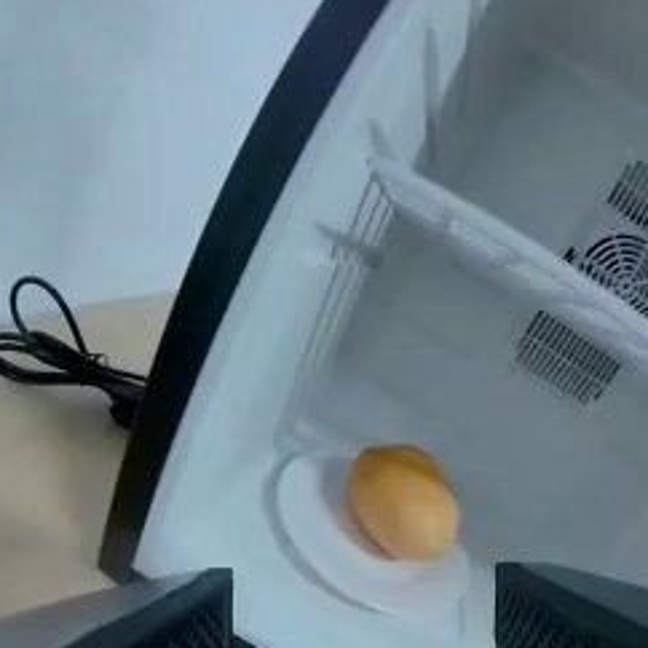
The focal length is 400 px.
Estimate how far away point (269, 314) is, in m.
0.148
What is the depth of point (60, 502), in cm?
22.3
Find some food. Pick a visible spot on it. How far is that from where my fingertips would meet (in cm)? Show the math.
Where the fingertips would meet: pixel (394, 556), depth ≈ 11.0 cm
Food: pixel (402, 502), depth ≈ 25.2 cm
Ahead = object depth - fingertip depth = 25.2 - 11.0 = 14.2 cm
Right of the fingertips ≈ 1.5 cm
Down from the fingertips ≈ 3.1 cm
Total distance = sqrt(ahead^2 + right^2 + down^2) = sqrt(14.2^2 + 1.5^2 + 3.1^2) = 14.6 cm
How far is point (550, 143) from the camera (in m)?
0.270
